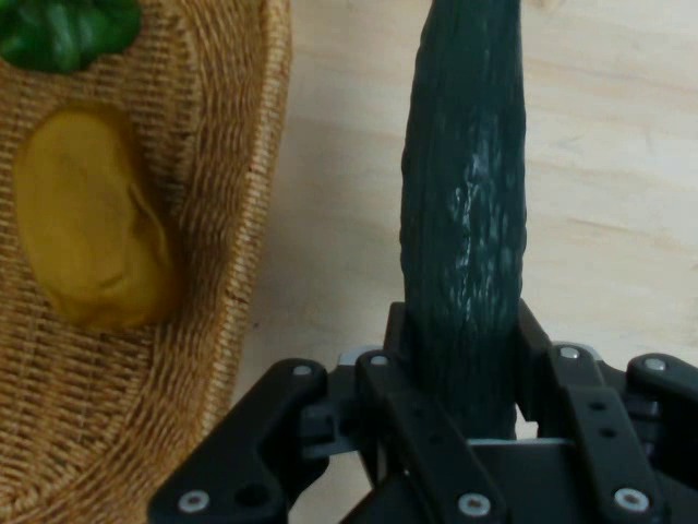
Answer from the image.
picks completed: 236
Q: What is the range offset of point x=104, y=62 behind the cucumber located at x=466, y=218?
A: 14.1 centimeters
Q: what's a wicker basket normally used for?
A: Holding or carrying items
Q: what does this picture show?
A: A black gripper holds a dark green cucumber beside a wicker basket containing a yellow-brown lumpy item and a green one.
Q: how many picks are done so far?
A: 236 picks have been completed.
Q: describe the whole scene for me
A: A black gripper is holding a long dark green cucumber over a pale wooden surface. To the left is a woven wicker basket with a yellowish-brown, potato-like item and something shiny and green in it.
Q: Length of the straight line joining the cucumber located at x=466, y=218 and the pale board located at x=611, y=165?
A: 17.7 centimeters
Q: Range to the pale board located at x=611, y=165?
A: 31.3 centimeters
